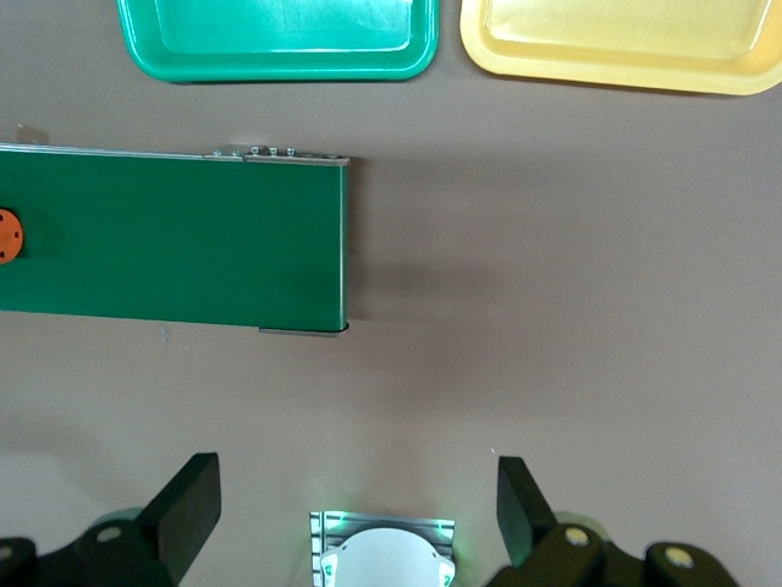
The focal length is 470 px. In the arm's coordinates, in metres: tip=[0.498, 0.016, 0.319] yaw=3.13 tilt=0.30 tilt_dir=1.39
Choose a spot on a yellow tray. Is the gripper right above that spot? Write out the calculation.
Yellow tray: at (690, 45)
Spot straight below the gripper: (396, 223)
Gap right in the picture: about 0.240 m
Gap up in the picture: about 0.151 m
Picture right, in the arm's axes = (cos(yaw), sin(yaw)) = (cos(3.13), sin(3.13)) = (-1.000, 0.012)
Picture up, in the arm's axes = (-sin(yaw), cos(yaw)) = (-0.012, -1.000)
Move = gap right * picture right + gap up * picture up = 0.240 * (-1.000, 0.012) + 0.151 * (-0.012, -1.000) = (-0.242, -0.148) m
New position = tip + move = (0.498, 0.016) + (-0.242, -0.148) = (0.256, -0.132) m
Distance to move = sqrt((-0.242)^2 + (-0.148)^2) = 0.284 m
Lined up (within 0.02 m)? 0.284 >= 0.02, so no
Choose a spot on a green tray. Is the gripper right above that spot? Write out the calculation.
Green tray: at (180, 39)
Spot straight below the gripper: (396, 223)
Gap right in the picture: about -0.183 m
Gap up in the picture: about 0.160 m
Picture right, in the arm's axes = (cos(yaw), sin(yaw)) = (cos(3.13), sin(3.13)) = (-1.000, 0.012)
Picture up, in the arm's axes = (-sin(yaw), cos(yaw)) = (-0.012, -1.000)
Move = gap right * picture right + gap up * picture up = -0.183 * (-1.000, 0.012) + 0.160 * (-0.012, -1.000) = (0.181, -0.162) m
New position = tip + move = (0.498, 0.016) + (0.181, -0.162) = (0.679, -0.146) m
Distance to move = sqrt(0.181^2 + (-0.162)^2) = 0.243 m
Lined up (within 0.02 m)? 0.243 >= 0.02, so no
